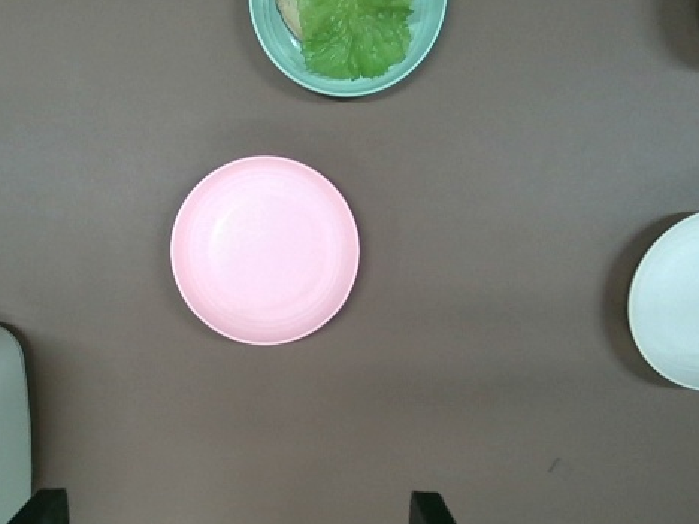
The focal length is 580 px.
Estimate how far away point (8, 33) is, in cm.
61.7
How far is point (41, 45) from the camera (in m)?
0.618
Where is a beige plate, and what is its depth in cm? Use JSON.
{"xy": [692, 300], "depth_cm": 61.7}
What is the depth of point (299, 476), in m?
0.678
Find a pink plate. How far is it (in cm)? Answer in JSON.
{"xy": [266, 250], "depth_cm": 63.8}
